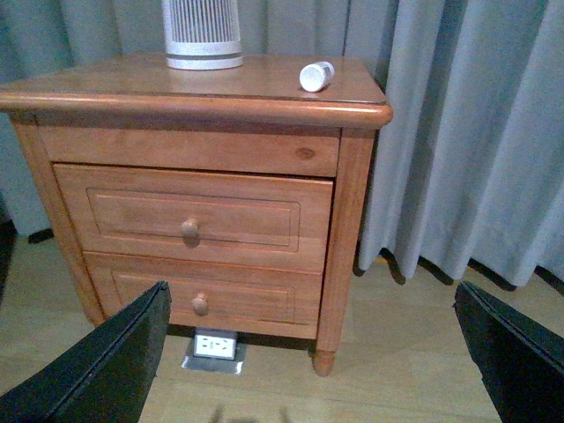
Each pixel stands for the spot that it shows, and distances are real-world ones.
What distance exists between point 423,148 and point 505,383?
2.419 ft

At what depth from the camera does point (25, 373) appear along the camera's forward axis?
67.4 centimetres

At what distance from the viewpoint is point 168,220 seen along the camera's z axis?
508 mm

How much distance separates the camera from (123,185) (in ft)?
1.597

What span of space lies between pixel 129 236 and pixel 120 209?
1.91 inches

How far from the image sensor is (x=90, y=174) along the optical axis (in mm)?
484

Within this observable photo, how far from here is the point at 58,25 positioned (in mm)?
774

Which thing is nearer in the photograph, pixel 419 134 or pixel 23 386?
pixel 23 386

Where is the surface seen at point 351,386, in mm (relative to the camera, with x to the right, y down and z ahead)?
(130, 323, 659)

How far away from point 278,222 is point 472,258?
0.675 metres

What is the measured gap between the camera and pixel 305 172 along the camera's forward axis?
441 mm

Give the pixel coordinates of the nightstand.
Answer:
[190, 92]

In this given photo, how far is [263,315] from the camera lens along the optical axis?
1.942ft

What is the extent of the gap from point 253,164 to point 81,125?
0.225 m

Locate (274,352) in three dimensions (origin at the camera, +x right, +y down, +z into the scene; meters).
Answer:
(-0.016, 0.282, 0.719)

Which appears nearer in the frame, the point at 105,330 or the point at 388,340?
the point at 105,330

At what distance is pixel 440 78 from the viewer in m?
0.681

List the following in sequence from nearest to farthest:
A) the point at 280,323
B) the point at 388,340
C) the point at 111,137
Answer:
the point at 111,137, the point at 280,323, the point at 388,340
